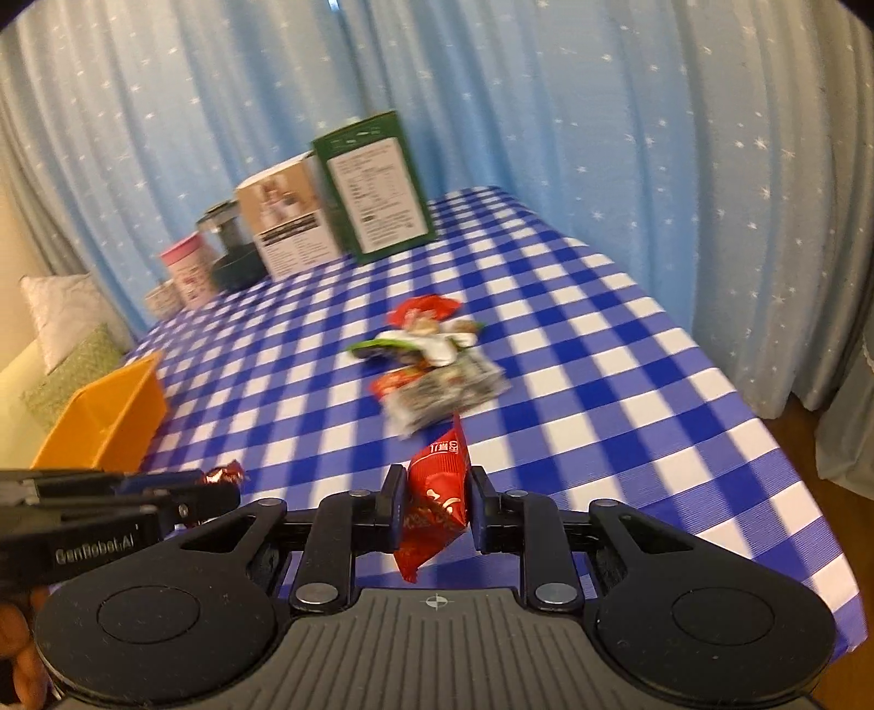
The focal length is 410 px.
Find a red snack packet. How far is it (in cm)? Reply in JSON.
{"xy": [441, 306], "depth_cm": 39.6}
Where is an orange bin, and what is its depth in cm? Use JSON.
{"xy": [119, 425], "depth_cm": 32.0}
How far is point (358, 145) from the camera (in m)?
0.472
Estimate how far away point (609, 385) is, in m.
0.273
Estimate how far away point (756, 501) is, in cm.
16.8
